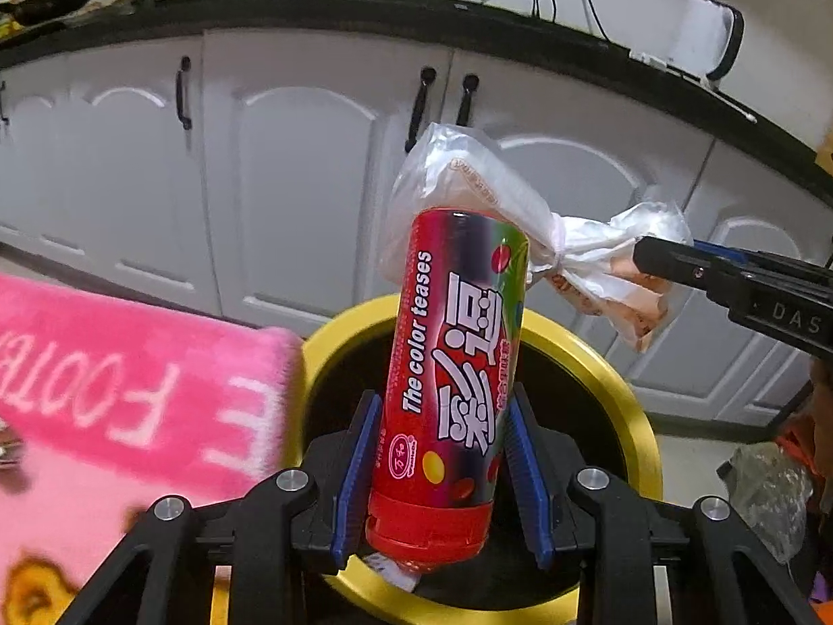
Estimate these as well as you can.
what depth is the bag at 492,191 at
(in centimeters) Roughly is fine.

16 cm

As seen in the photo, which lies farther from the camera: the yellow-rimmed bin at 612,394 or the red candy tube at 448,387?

The yellow-rimmed bin

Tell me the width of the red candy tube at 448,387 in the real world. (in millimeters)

31 mm

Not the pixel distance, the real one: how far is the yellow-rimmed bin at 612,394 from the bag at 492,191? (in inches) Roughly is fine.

9 in

